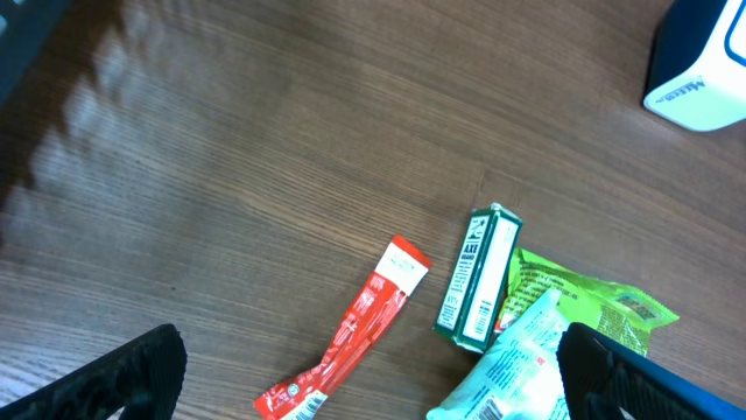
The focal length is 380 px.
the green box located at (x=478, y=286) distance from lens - 25 cm
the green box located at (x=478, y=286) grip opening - 4 cm
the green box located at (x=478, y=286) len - 10 cm
